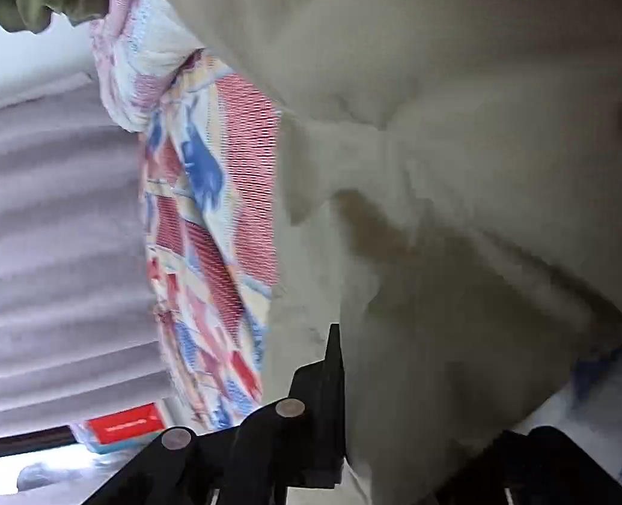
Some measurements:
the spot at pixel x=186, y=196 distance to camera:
38.1 cm.
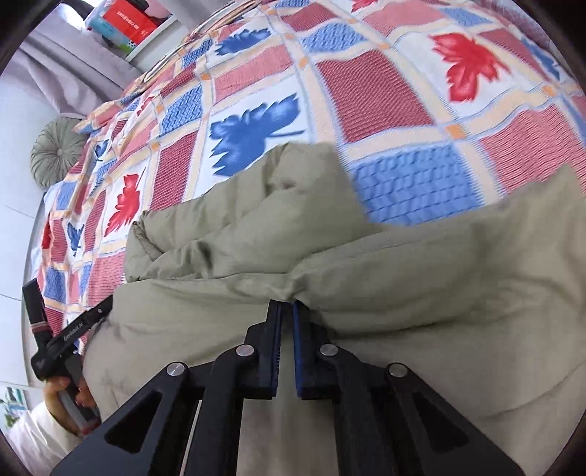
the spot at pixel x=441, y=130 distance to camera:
13.9 cm.
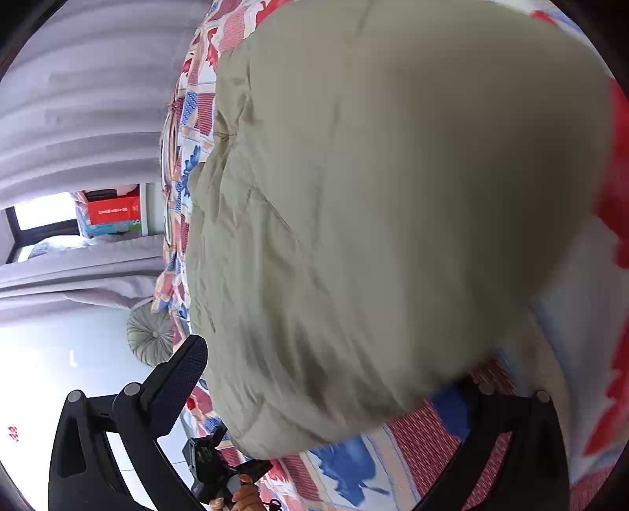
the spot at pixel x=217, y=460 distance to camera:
27.4 cm.
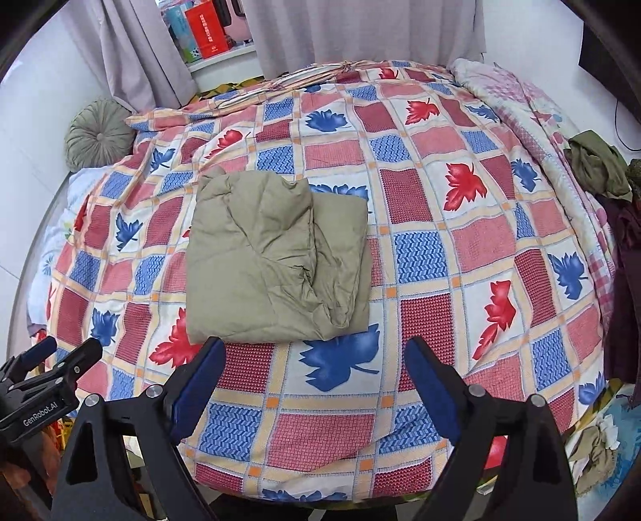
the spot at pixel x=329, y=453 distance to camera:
28.3 cm.
